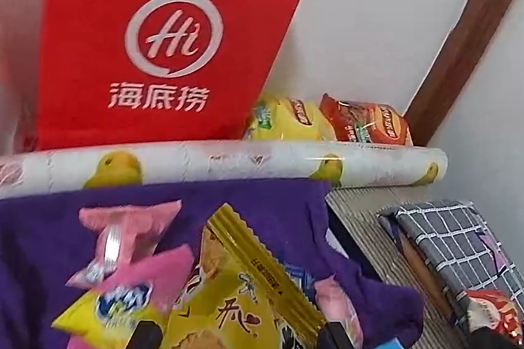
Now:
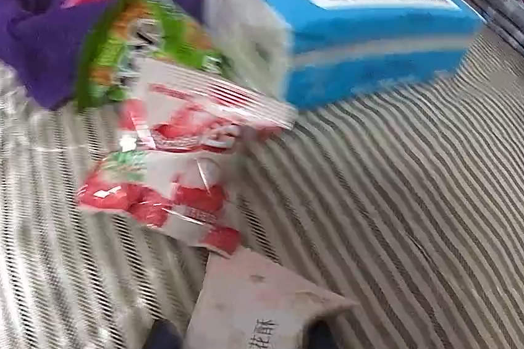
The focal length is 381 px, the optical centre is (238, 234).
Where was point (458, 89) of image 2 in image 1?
out of view
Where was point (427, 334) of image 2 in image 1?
out of view
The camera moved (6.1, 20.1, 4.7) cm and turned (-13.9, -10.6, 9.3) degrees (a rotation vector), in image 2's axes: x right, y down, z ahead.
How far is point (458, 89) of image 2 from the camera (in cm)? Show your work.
Same point in image 1: out of view, so can't triangulate
Depth by eye: about 22.1 cm
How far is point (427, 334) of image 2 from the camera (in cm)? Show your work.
Same point in image 1: out of view, so can't triangulate
Depth by eye: about 13.1 cm
